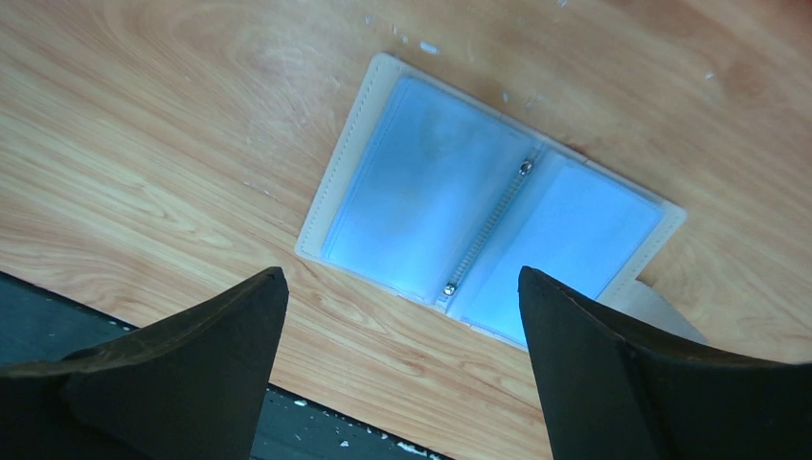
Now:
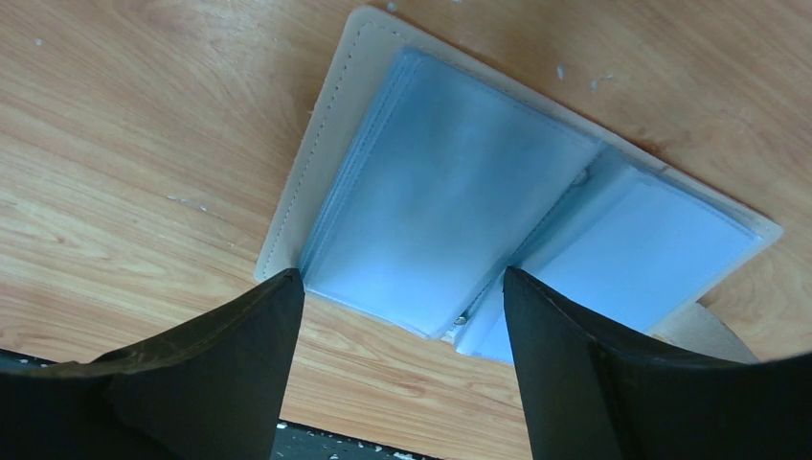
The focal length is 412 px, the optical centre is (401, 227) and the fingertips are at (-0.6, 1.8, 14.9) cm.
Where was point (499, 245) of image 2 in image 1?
[472, 223]
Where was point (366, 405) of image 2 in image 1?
[375, 384]
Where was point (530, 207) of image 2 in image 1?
[493, 189]
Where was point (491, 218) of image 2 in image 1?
[463, 198]
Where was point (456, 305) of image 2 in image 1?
[441, 273]
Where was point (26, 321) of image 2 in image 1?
[124, 285]
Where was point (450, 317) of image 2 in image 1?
[439, 285]
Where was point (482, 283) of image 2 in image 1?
[462, 256]
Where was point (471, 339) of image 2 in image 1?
[458, 309]
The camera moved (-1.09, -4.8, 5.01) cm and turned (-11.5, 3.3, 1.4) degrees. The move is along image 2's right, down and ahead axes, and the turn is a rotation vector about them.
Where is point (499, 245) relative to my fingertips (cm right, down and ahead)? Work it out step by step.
In image 1: (472, 223)
Lens distortion: small
Without the rotation = (472, 223) rotated by (11.5, -3.3, -1.4) degrees = (448, 138)
Parallax in y = 138 - 245 = -107 px
Pixels from centre = 138 - 227 = -89 px
Depth = (focal length * move down - pixels from centre * move ahead) / parallax = (412 * (-4.8) - (-89) * 5.01) / (-107) = (-1977.6 - (-445.89)) / (-107) = -1531.71 / (-107) = 14.3 cm
Right of the camera = (x - centre x) * depth / focal length = (499 - 401) * 14.3 / 412 = 3.4 cm
Down from the camera = (y - centre y) * depth / focal length = (245 - 227) * 14.3 / 412 = 0.6 cm
From the fingertips = (right, down, depth) - fingertips = (3.4, 0.6, 14.3) - (-0.6, 1.8, 14.9) = (4.0, -1.2, -0.6) cm
Between the fingers? maybe
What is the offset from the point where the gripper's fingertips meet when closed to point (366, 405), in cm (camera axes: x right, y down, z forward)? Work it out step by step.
In image 1: (375, 384)
Lens distortion: small
Without the rotation = (375, 384) rotated by (11.5, -3.3, -1.4) degrees = (356, 296)
Parallax in y = 296 - 405 = -109 px
Pixels from centre = 296 - 227 = 69 px
Depth = (focal length * move down - pixels from centre * move ahead) / parallax = (412 * (-4.8) - 69 * 5.01) / (-109) = (-1977.6 - 345.69) / (-109) = -2323.29 / (-109) = 21.3 cm
Right of the camera = (x - centre x) * depth / focal length = (366 - 401) * 21.3 / 412 = -1.8 cm
Down from the camera = (y - centre y) * depth / focal length = (405 - 227) * 21.3 / 412 = 9.2 cm
From the fingertips = (right, down, depth) - fingertips = (-1.8, 9.2, 21.3) - (-0.6, 1.8, 14.9) = (-1.2, 7.4, 6.4) cm
Between the fingers? no
